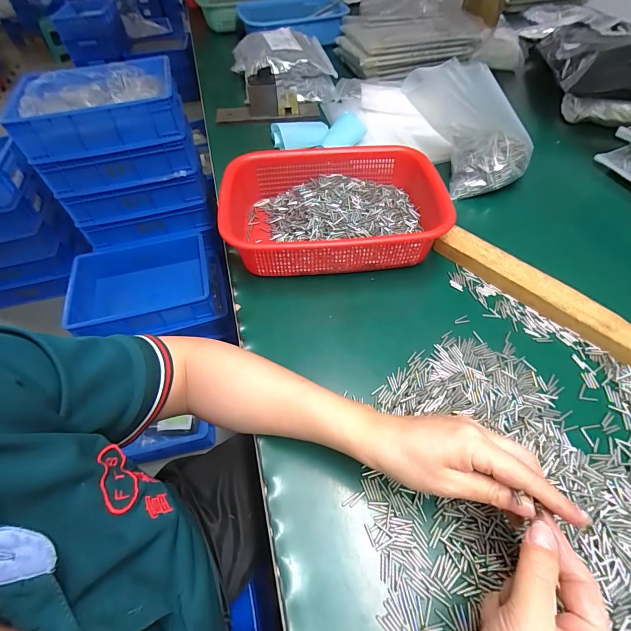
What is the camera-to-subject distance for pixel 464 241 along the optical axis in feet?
1.538

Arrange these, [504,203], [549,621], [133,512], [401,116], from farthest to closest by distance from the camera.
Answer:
1. [401,116]
2. [504,203]
3. [133,512]
4. [549,621]

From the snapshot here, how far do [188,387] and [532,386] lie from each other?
34.5cm

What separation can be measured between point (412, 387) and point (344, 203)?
268 mm

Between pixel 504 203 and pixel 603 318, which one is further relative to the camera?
pixel 504 203

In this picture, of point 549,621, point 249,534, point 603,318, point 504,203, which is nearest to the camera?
point 549,621

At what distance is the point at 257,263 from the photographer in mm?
436

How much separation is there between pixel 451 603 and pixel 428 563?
0.027m

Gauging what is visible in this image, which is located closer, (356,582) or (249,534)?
(356,582)

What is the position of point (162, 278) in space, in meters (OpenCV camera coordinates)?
(-0.528, -0.128, 1.207)

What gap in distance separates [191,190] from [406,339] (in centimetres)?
93.6

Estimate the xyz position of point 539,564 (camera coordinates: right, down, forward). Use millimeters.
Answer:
(131, 146, 205)

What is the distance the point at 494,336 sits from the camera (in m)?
0.402

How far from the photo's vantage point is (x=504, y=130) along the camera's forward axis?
50.3cm

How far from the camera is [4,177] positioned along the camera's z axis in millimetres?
1103

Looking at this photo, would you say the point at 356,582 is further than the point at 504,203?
No

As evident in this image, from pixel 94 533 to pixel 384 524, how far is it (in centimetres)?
21.3

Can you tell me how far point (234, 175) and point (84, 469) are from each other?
417 mm

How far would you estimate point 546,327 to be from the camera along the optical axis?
407 millimetres

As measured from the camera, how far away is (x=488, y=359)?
1.257ft

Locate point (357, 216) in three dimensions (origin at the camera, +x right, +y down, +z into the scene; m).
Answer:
(0.057, -0.134, 0.473)

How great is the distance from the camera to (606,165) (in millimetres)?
579

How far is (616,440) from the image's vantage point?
329 millimetres
